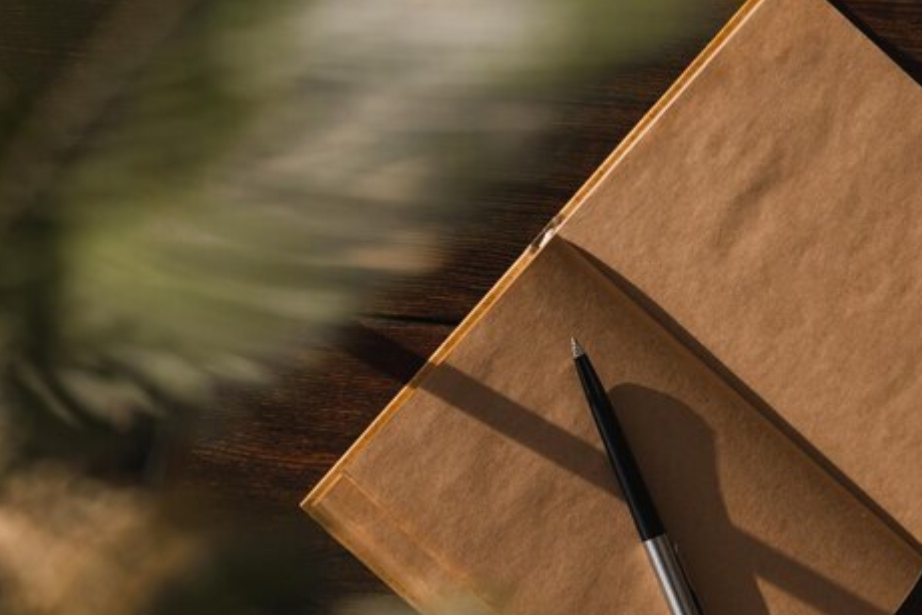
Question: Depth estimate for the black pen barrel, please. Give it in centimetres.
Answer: The camera sees the black pen barrel at a depth of 66.1 centimetres.

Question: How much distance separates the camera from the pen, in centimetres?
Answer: The pen sits 66.1 centimetres from the camera.

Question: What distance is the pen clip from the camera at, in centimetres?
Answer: From the viewpoint of this photo, the pen clip is 66.4 centimetres away.

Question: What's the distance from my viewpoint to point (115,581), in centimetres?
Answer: Point (115,581) is at a depth of 61.2 centimetres.

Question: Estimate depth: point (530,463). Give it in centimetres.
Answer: Measured from the camera, point (530,463) is 66.7 centimetres away.

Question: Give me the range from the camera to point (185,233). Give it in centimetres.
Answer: The distance between the lens and point (185,233) is 57.7 centimetres.

